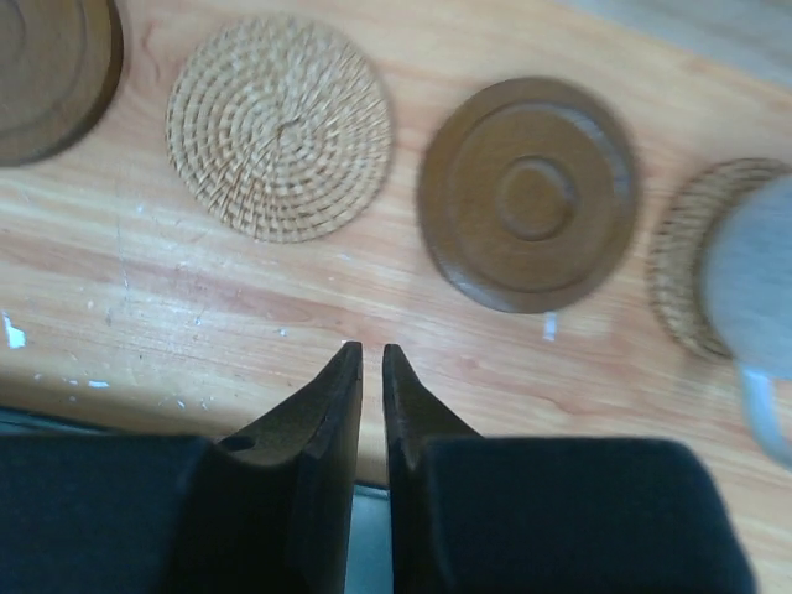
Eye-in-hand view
I'm aiming for the woven coaster seen at (279,120): left or right from here?
=> left
Is the dark coaster seen at (529,191) located at the right of the gripper, in this picture?
=> yes
Determine whether the white cup is within 0.26 m of the end-effector fingertips.
=> yes
How far ahead of your fingertips is the woven coaster seen at (279,120), counting only the way the gripper faces? Use m. Just the number.
=> 0.114
